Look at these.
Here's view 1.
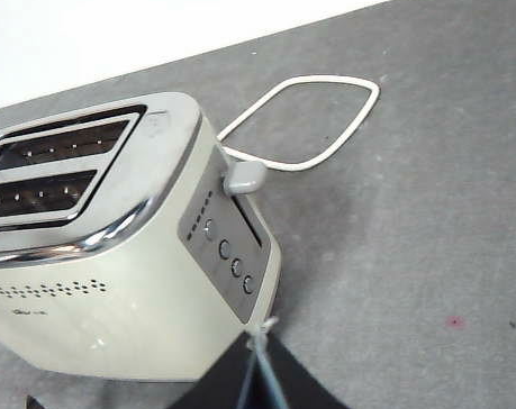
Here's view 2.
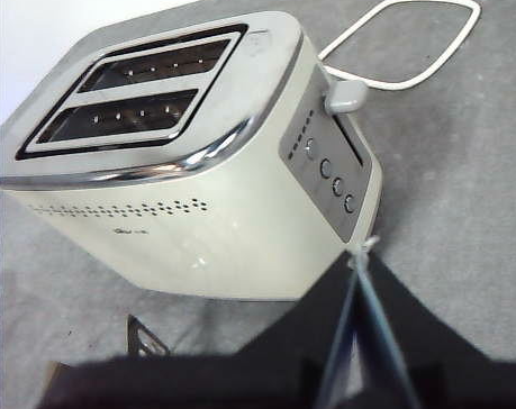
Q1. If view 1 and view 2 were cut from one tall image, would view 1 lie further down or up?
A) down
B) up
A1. B) up

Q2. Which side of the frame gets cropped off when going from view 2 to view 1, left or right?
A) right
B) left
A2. B) left

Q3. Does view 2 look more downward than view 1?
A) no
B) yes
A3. B) yes

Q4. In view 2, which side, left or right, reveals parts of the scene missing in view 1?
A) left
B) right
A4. A) left

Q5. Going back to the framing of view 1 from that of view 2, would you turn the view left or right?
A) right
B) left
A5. A) right

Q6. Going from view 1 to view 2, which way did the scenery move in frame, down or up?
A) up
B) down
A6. A) up

